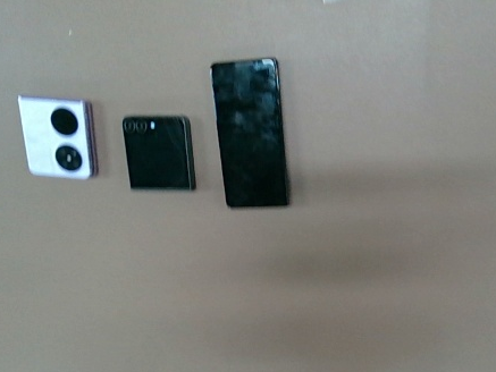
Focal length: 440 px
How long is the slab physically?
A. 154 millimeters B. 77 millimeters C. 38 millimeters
A.
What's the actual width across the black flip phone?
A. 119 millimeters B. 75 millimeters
B.
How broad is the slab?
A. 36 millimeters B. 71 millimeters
B.
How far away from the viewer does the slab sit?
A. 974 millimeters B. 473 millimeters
B.
